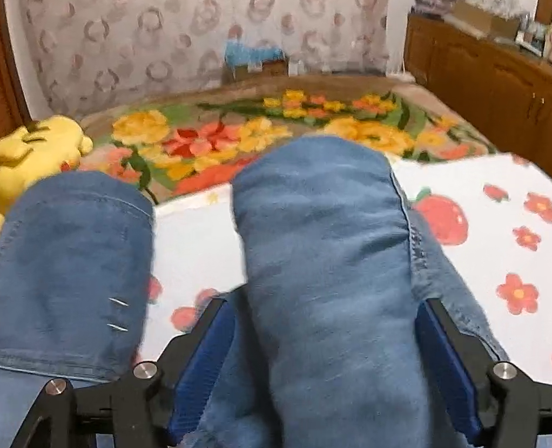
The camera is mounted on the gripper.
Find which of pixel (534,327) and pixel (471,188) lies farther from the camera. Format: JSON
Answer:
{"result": "pixel (471,188)"}
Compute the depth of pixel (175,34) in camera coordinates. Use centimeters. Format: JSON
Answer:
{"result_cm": 157.9}
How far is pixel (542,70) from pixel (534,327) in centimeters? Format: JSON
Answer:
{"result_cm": 134.0}
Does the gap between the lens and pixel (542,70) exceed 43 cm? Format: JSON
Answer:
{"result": true}
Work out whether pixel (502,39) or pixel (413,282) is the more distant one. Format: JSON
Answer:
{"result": "pixel (502,39)"}
